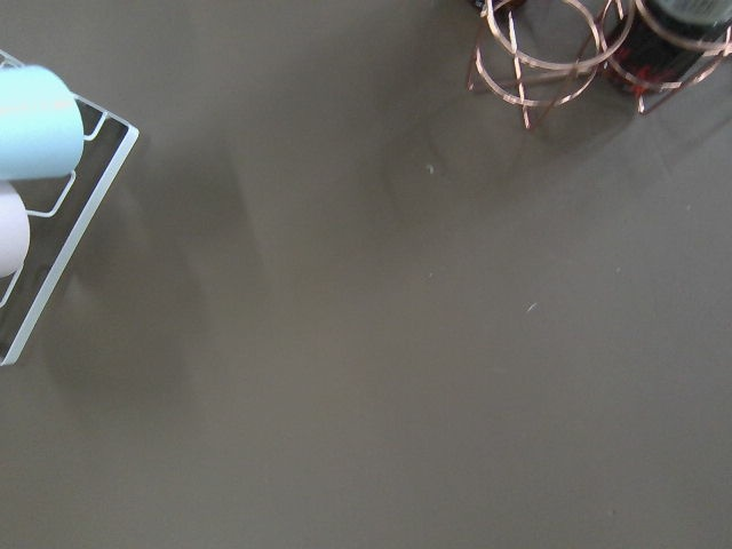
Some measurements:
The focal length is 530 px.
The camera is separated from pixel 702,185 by 43.8 centimeters.
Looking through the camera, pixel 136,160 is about 47.6 centimeters away.
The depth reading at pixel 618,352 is 43.2 centimeters.
